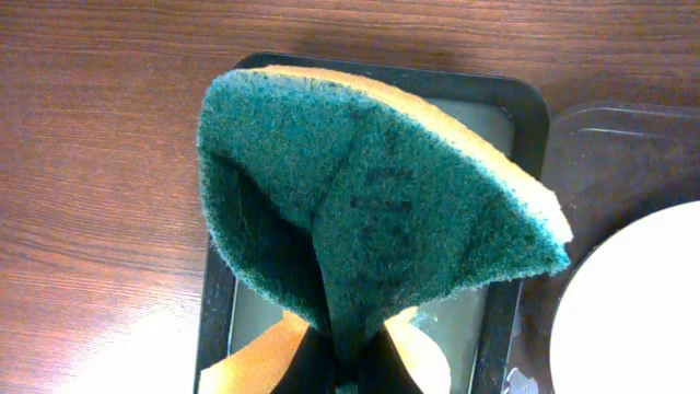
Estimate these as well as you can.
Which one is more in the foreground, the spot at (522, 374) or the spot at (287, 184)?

the spot at (287, 184)

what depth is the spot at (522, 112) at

about 0.214 metres

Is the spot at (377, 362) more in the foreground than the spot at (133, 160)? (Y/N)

Y

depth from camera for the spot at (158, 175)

about 0.266 metres

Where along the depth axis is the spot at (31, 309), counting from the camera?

about 0.284 metres

